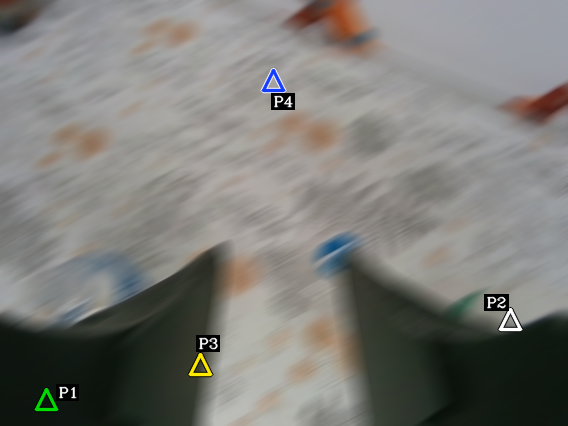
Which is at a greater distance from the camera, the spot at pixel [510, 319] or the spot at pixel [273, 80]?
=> The spot at pixel [273, 80]
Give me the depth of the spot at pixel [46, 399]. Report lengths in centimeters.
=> 4.5 cm
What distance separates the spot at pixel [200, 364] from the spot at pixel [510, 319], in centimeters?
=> 13.7 cm
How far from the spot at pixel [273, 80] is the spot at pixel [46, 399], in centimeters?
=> 46.3 cm
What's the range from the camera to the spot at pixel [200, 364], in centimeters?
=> 10.8 cm
